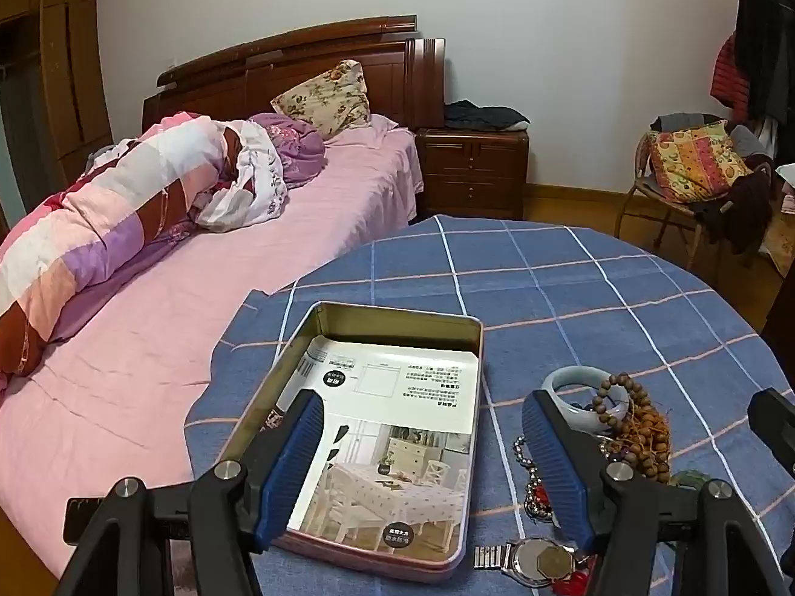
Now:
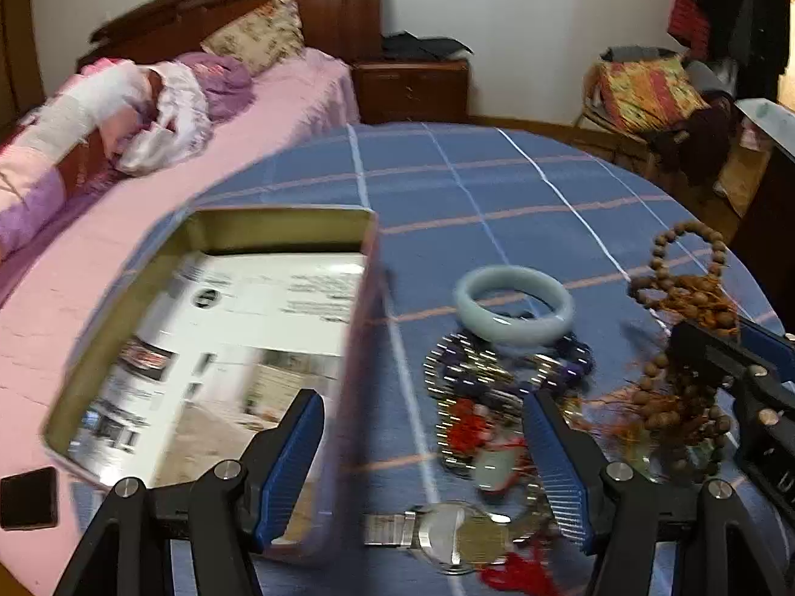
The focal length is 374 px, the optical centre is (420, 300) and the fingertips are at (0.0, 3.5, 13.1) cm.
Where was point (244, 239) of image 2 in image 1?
[362, 330]
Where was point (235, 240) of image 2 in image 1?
[353, 329]
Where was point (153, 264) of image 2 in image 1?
[291, 347]
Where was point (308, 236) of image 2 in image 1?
[420, 333]
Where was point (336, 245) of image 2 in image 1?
[443, 342]
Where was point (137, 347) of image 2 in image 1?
[277, 416]
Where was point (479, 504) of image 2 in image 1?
[554, 539]
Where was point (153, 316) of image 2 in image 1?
[288, 390]
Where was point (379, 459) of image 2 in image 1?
[484, 508]
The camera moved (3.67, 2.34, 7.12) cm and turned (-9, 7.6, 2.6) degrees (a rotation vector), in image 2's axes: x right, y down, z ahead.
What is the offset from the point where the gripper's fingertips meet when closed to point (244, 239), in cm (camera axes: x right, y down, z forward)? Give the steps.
Match in image 1: (362, 330)
Lens distortion: too large to triangulate
Depth by eye ≈ 25.1 cm
Right of the camera ≈ -13.0 cm
Down from the camera ≈ -4.4 cm
From the fingertips = (right, down, depth) - fingertips = (-13.0, -4.4, 25.1) - (0.0, 3.5, 13.1) = (-13.0, -7.9, 12.0) cm
Between the fingers? no
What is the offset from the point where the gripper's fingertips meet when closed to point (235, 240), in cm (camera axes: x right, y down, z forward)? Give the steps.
Match in image 1: (353, 329)
Lens distortion: too large to triangulate
Depth by eye ≈ 25.1 cm
Right of the camera ≈ -13.8 cm
Down from the camera ≈ -4.4 cm
From the fingertips = (right, down, depth) - fingertips = (-13.8, -4.4, 25.1) - (0.0, 3.5, 13.1) = (-13.8, -7.9, 12.0) cm
Between the fingers? no
